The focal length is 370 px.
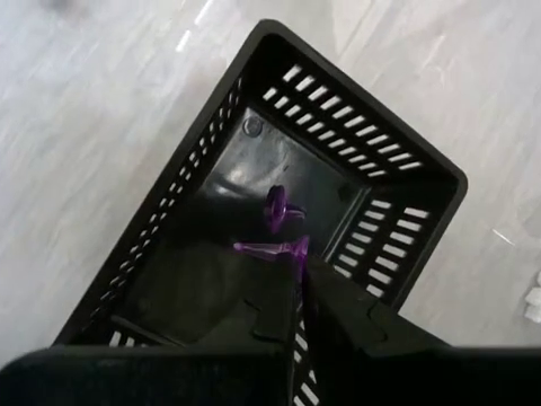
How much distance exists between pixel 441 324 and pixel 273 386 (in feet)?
0.752

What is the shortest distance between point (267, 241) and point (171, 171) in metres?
0.081

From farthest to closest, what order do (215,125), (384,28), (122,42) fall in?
(384,28) > (122,42) > (215,125)

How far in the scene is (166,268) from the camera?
0.179 m

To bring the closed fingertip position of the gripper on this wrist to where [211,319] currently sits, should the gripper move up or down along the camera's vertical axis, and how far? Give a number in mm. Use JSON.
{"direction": "down", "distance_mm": 40}

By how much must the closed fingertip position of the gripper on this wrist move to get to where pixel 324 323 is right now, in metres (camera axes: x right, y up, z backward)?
(0.003, -0.005, 0.032)

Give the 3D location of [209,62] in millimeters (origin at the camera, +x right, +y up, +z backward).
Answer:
(-30, 69, -179)

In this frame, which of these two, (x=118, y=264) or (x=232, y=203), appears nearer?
(x=118, y=264)

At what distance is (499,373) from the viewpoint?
1.40 inches

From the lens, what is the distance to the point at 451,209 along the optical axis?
0.518 ft

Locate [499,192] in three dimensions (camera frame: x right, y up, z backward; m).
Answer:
(0.146, 0.007, -0.233)

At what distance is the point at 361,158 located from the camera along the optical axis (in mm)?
183

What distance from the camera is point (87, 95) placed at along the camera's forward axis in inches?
6.52

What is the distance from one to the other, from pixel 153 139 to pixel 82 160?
34mm

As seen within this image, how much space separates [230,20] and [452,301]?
210mm

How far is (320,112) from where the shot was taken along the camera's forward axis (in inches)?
6.45

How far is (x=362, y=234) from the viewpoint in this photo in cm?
19.1

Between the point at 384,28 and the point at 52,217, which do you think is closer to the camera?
the point at 52,217

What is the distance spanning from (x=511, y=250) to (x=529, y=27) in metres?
0.141

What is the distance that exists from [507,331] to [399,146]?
175mm

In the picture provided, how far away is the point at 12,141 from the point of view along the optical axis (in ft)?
0.522

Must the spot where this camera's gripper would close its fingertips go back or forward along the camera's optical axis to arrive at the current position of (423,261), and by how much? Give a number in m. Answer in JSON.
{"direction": "forward", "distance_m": 0.047}

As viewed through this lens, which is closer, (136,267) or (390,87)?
(136,267)

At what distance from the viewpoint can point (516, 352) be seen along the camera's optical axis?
0.036 metres

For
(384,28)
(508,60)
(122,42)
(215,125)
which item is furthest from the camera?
(508,60)

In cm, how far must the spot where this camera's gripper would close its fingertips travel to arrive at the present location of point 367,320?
4.4

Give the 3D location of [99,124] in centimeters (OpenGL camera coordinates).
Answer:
(-7.9, 3.6, -16.8)
